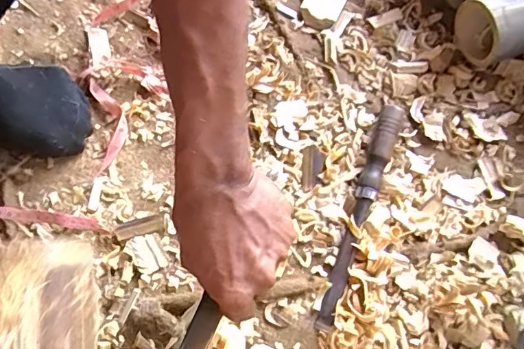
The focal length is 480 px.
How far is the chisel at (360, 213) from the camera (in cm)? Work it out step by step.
Opposite edges: (396, 105), (317, 325)
Actual span ≈ 23.9 cm
Span in pixels = √((396 - 317)² + (325 - 105)²) = 234 px
Distance from the camera = focal length × actual span / span in pixels = 480 × 23.9 / 234 = 49.0 cm
